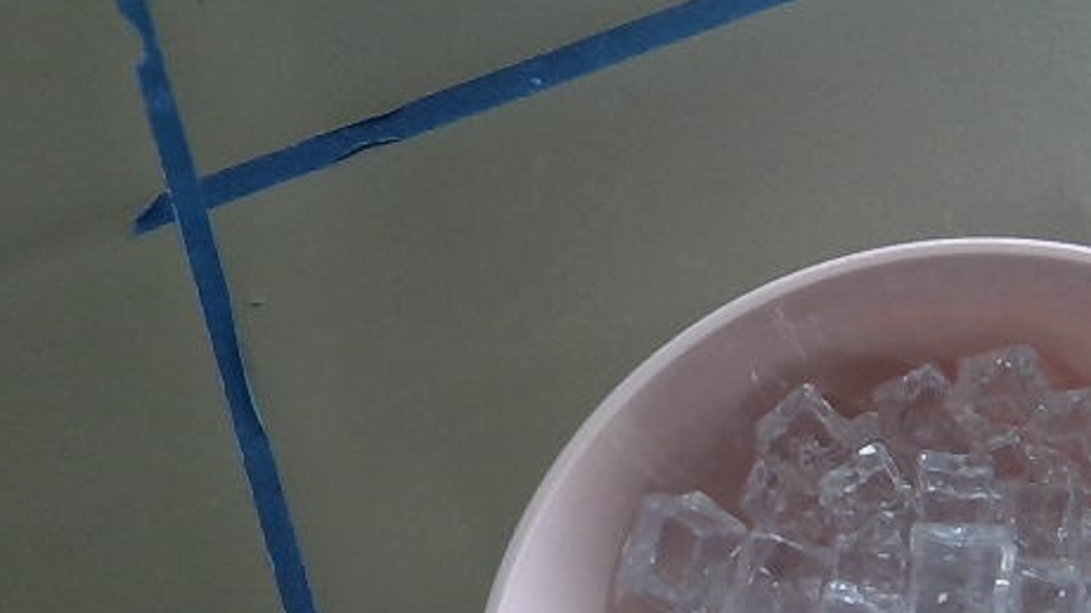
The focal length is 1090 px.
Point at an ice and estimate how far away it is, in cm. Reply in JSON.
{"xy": [678, 547], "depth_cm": 27.3}
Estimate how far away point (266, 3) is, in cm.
33.6
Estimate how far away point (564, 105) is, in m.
0.325
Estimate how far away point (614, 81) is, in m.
0.324
